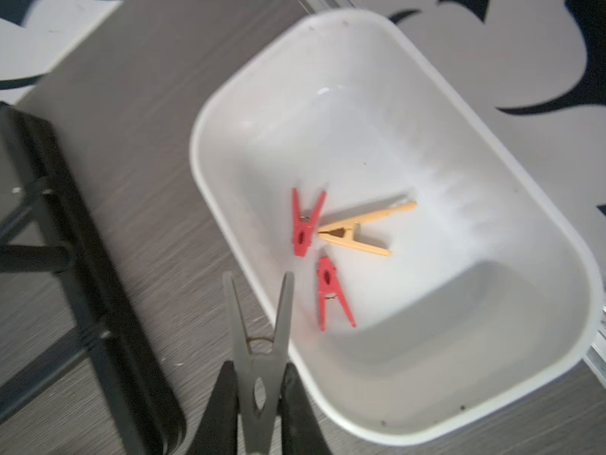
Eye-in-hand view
Based on this photo, what's the distance between point [84, 59] and point [295, 53]?
(a) 30 cm
(b) 17 cm
(c) 10 cm
(d) 50 cm
a
Based on this photo, what's the distance between point [277, 144] and point [229, 381]?
(a) 76 cm
(b) 148 cm
(c) 39 cm
(d) 20 cm
d
Based on this photo, what's the distance between point [18, 424] and point [142, 278]?
(a) 21 cm
(b) 10 cm
a
Range to point [295, 53]?
(a) 19 cm
(b) 27 cm
a
